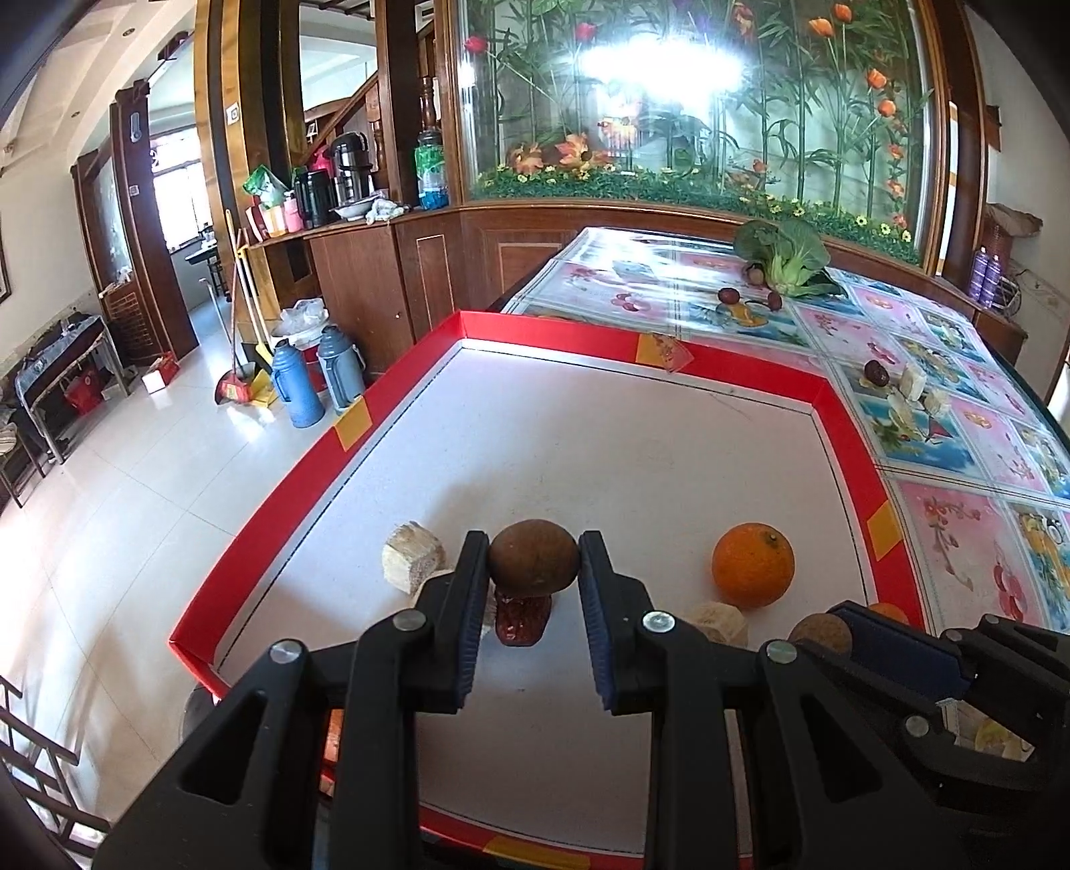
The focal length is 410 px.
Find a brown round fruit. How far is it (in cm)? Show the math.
Location: (533, 557)
Edges: (529, 519), (537, 595)
Size in pixels = sqrt((537 - 529)**2 + (595 - 519)**2) = 76 px
Physical size ~ 2.1 cm
Distance = focal length * physical size / size in pixels = 410 * 2.1 / 76 = 11.3 cm
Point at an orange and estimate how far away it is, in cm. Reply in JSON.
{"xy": [752, 560], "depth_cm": 12.1}
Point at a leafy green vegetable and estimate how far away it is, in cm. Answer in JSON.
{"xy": [789, 249], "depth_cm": 39.2}
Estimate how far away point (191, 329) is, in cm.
240.7
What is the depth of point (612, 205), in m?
1.127
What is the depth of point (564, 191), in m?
1.199
